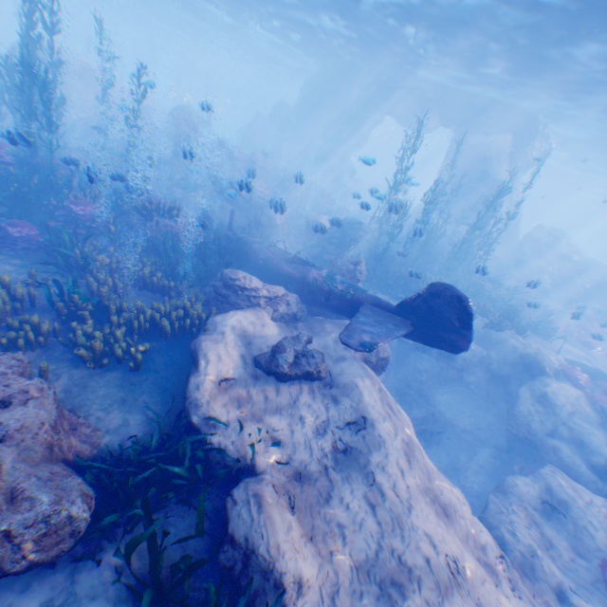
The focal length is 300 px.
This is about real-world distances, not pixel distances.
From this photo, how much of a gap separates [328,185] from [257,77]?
157ft

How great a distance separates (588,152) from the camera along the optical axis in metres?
29.4

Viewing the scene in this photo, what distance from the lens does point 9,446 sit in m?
3.90

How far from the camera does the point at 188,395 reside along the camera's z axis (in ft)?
20.0

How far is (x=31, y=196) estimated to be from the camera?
995 centimetres

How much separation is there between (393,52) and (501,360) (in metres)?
23.0

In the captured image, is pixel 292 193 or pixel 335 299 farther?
pixel 292 193

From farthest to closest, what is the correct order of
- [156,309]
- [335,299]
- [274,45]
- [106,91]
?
[274,45], [106,91], [335,299], [156,309]

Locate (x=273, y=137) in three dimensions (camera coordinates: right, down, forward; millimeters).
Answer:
(-3722, -20620, 37812)

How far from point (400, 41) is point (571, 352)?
22234 mm

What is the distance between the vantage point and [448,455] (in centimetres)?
1502

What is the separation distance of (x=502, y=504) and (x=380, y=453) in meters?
5.31

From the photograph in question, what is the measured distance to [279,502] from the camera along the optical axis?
4691 millimetres

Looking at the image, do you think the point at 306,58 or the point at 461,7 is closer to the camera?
the point at 461,7

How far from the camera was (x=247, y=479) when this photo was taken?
4.94 m

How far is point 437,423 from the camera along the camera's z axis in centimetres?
1518

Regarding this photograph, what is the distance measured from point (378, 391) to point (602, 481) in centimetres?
934

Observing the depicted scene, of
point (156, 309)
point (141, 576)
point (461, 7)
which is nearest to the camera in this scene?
point (141, 576)

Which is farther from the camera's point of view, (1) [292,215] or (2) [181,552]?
(1) [292,215]

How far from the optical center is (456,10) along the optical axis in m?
14.4

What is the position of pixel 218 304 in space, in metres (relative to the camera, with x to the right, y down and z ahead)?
(-2.67, 0.04, 9.55)

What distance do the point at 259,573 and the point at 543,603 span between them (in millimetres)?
6501

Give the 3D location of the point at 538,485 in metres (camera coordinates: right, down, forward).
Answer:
(6.79, 5.25, 8.77)
